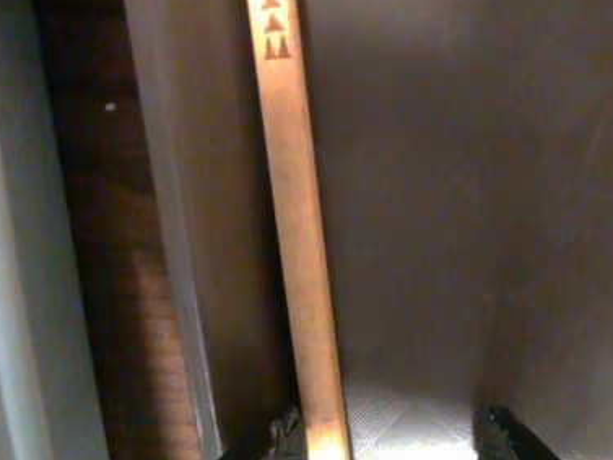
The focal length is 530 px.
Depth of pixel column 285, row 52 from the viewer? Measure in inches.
3.6 inches
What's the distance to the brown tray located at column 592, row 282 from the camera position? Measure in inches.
3.3 inches
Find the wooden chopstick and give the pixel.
column 293, row 234
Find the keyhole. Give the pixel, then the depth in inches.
No keyhole in this image
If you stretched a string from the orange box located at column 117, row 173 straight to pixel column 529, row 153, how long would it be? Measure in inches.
Not visible
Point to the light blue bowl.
No light blue bowl in view
